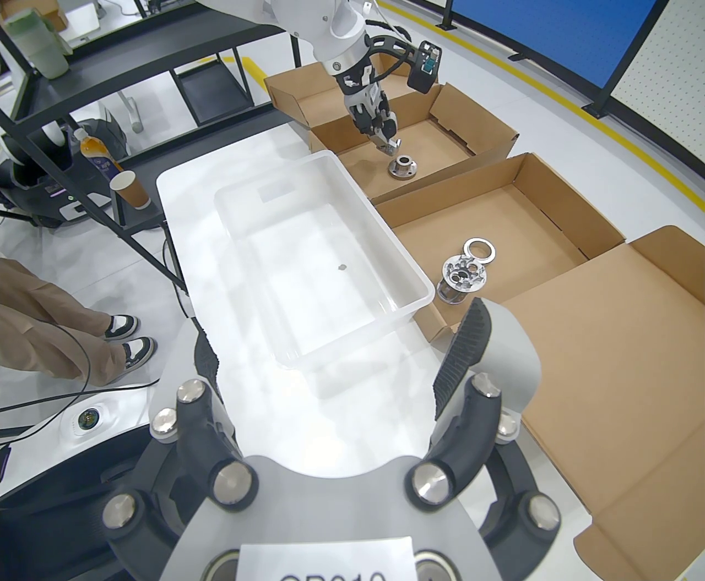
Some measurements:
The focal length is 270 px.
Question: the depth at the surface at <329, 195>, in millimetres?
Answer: About 484 millimetres from the camera.

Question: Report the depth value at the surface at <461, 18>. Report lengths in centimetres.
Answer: 204.0 centimetres from the camera.

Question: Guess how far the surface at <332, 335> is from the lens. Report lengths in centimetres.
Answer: 37.6 centimetres from the camera.

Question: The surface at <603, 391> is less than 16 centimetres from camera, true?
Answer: No.

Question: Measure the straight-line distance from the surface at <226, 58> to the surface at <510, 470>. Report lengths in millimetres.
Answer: I get 3371 millimetres.

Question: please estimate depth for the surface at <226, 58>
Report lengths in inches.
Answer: 91.4 inches or so.

